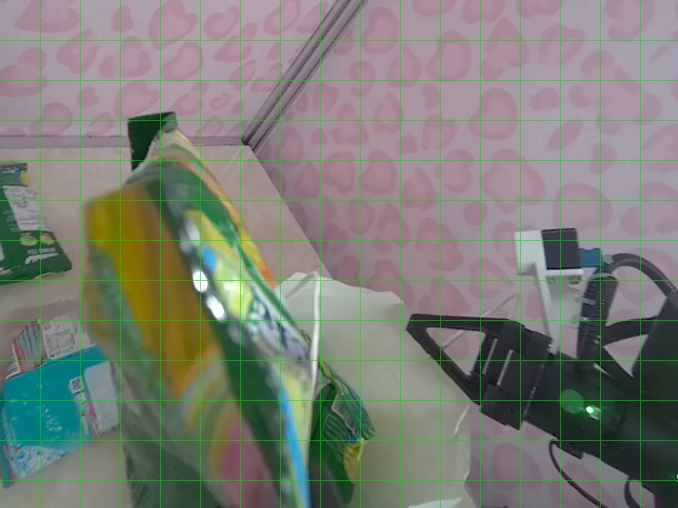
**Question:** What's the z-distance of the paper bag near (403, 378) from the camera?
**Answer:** 19.1 in

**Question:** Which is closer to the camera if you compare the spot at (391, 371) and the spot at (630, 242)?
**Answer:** the spot at (391, 371)

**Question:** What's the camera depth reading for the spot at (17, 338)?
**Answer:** 17.8 in

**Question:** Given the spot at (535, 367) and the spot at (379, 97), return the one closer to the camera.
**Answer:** the spot at (535, 367)

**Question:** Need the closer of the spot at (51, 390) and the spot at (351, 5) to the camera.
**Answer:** the spot at (51, 390)

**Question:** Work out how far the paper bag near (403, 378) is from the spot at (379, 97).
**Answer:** 20.6 in

